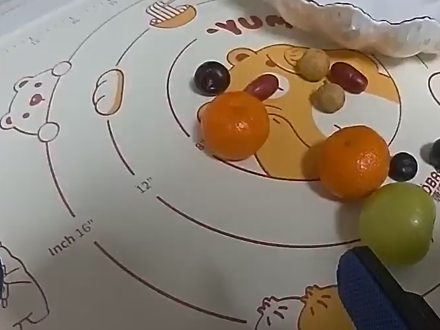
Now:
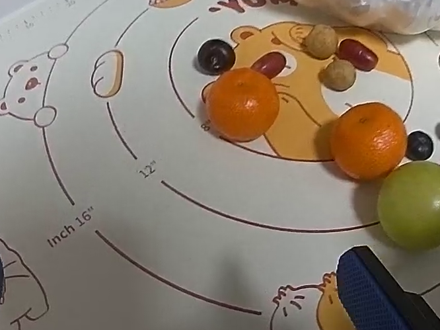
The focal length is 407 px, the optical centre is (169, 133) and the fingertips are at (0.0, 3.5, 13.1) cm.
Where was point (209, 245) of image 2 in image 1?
[200, 258]
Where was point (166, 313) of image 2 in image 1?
[160, 319]
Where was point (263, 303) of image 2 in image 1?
[248, 312]
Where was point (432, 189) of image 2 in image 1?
[411, 209]
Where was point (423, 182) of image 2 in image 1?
[404, 203]
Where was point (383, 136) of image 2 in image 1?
[366, 158]
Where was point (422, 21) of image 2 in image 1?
[412, 45]
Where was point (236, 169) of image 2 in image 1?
[227, 187]
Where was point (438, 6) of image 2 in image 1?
[427, 31]
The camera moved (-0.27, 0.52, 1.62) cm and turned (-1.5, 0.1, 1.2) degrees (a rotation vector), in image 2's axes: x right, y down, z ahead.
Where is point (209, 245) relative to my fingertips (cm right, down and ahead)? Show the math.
Same point in image 1: (200, 258)
Lens distortion: small
Corrected for the turn = (200, 258) rotated by (1.5, -0.1, -1.2) degrees = (202, 246)
Parallax in x = 202 - 209 = -7 px, too small to triangulate
Estimated depth: about 21.5 cm
Right of the camera: about 2.2 cm
Down from the camera: about 6.1 cm
Offset = (right, down, depth) - fingertips = (2.2, 6.1, 21.5) - (0.0, 3.5, 13.1) = (2.2, 2.6, 8.4) cm
Is that point where the fingertips would close? no
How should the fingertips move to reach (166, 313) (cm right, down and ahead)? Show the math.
Same point in image 1: (160, 319)
Lens distortion: too large to triangulate
Estimated depth: about 19.2 cm
Right of the camera: about -0.1 cm
Down from the camera: about 9.1 cm
Offset = (right, down, depth) - fingertips = (-0.1, 9.1, 19.2) - (0.0, 3.5, 13.1) = (-0.1, 5.6, 6.1) cm
Is that point where the fingertips would close? no
